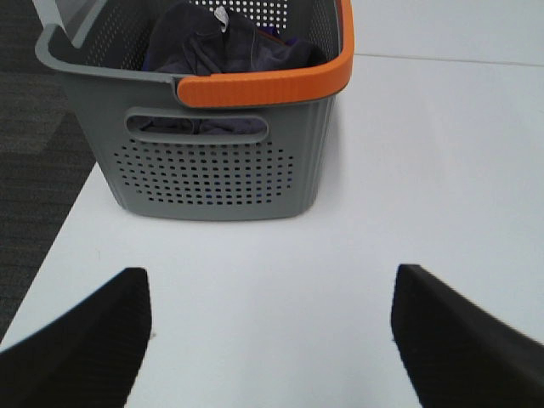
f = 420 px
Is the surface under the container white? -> Yes, it's white.
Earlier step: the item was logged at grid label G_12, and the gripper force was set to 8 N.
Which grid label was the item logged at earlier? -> G_12
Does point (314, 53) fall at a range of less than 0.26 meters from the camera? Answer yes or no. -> no
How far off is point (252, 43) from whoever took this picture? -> 0.550 meters
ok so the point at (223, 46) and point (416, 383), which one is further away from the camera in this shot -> the point at (223, 46)
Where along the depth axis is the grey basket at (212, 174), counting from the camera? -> 0.401 meters
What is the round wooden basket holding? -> It isn't round or wooden; it's a rectangular plastic-looking basket holding dark fabric.
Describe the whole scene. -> A grey perforated laundry basket with an orange section on its rim sits on a white surface, with dark fabric inside. Two dark gripper fingers reach in from the bottom corners, with nothing between them but the empty surface. A dark, textured area is visible at the left.
